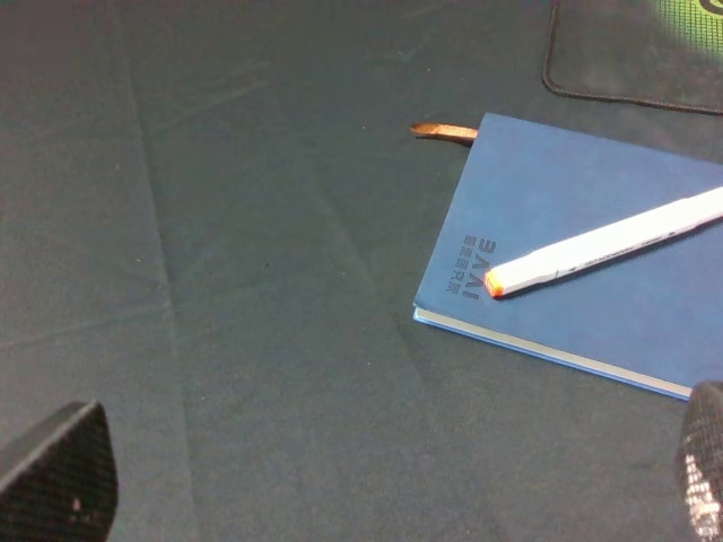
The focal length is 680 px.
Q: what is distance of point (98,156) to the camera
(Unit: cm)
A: Close to 47.0cm.
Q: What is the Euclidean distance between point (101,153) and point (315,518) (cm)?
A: Straight line: 28.9cm.
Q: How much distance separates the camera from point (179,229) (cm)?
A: Looks like 43.3cm.
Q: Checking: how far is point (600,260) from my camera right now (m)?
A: Around 0.385m.
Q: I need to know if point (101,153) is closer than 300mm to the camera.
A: no
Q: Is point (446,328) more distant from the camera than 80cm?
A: no
